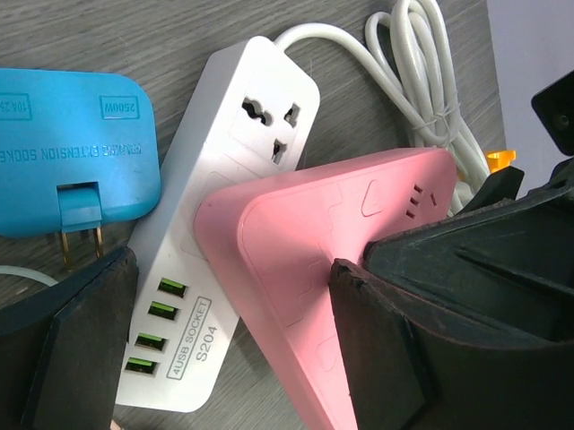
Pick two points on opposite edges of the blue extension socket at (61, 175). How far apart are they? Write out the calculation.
Real span ≈ 5.6 cm
Opposite edges: (50, 71), (67, 232)
Span in the image = √((67 − 50)² + (232 − 71)²) = 162 px
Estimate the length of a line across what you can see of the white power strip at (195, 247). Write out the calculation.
Real span ≈ 15.6 cm
Opposite edges: (136, 406), (273, 44)
Span in the image = √((273 − 136)² + (406 − 44)²) = 387 px
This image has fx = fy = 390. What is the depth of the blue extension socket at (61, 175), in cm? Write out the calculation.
Distance from the camera = focal length × real span / span in the image = 390 × 5.6 / 162 = 13.5 cm
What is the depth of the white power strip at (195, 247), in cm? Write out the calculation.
Distance from the camera = focal length × real span / span in the image = 390 × 15.6 / 387 = 15.7 cm
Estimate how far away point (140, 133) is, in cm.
15.0
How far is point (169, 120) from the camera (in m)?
0.174
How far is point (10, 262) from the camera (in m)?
0.143
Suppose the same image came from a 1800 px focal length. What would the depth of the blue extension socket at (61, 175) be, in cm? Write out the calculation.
Distance from the camera = focal length × real span / span in the image = 1800 × 5.6 / 162 = 62.2 cm
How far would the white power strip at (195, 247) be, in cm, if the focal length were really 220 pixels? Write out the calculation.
Distance from the camera = focal length × real span / span in the image = 220 × 15.6 / 387 = 8.9 cm
